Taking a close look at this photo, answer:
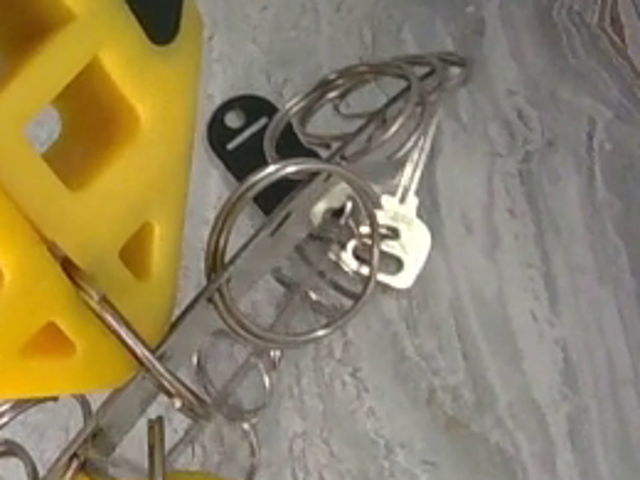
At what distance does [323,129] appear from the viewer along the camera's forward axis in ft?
0.895

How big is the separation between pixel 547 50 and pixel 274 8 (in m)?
0.077

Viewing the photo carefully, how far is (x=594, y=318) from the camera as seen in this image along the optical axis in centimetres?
26.4

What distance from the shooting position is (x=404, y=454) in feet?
0.833

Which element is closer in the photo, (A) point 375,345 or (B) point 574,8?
(A) point 375,345

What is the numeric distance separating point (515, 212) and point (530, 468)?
0.065m

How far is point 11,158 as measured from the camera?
0.265ft

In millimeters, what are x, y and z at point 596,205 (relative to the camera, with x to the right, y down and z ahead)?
(72, -10, 271)

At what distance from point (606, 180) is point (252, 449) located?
0.118 metres

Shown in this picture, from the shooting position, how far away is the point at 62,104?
0.093m

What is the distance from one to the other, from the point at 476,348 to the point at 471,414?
0.055 ft

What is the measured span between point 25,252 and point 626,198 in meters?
0.215

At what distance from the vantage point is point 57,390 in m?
0.095

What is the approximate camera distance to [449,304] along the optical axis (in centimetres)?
26.3

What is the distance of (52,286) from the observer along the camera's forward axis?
3.50 inches

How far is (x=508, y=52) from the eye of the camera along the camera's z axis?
280 mm

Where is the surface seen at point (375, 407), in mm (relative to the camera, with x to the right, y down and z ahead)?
(13, 42, 256)

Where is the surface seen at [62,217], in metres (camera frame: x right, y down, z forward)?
(-0.024, -0.002, 0.087)

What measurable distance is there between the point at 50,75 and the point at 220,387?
181 millimetres
